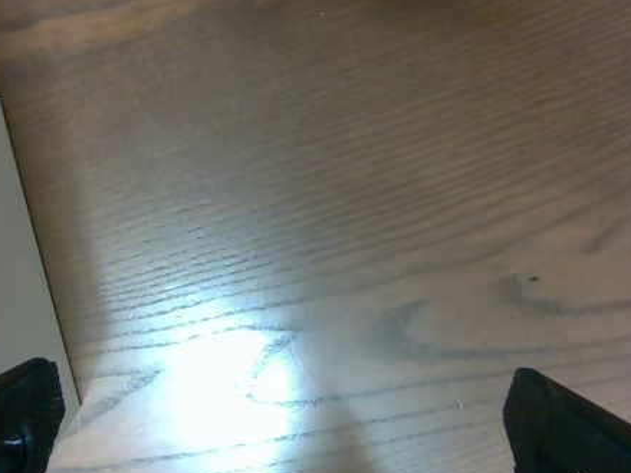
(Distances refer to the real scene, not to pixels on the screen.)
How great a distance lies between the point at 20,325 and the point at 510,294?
0.886 feet

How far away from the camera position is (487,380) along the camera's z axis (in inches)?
11.76

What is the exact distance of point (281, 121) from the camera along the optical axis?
9.70 inches

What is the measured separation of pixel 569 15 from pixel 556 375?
0.209 meters

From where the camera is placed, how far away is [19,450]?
0.262 ft

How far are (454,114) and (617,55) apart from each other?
9.0cm

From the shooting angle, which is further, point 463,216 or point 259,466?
point 259,466

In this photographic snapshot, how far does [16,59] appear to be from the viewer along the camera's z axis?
0.733 ft

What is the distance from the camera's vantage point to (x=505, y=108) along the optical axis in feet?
0.845

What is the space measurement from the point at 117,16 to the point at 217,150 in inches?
3.26

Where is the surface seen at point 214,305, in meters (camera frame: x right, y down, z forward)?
(-0.059, 0.040, 0.268)

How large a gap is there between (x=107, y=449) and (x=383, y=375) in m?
0.180

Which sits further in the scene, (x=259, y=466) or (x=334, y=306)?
(x=259, y=466)

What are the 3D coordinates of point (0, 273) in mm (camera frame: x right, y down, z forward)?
(-150, 18, 209)

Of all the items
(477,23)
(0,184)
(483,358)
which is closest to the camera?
(0,184)

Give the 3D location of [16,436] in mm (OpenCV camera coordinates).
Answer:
(-53, 35, 78)

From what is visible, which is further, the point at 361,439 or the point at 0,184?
the point at 361,439

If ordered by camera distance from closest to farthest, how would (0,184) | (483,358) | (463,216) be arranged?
(0,184) < (463,216) < (483,358)

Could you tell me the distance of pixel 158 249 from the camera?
0.256m

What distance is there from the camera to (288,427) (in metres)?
0.294

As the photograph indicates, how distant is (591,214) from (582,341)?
7.9 cm

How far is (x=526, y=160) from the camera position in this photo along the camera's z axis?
0.266m

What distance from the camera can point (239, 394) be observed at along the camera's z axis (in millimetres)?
284
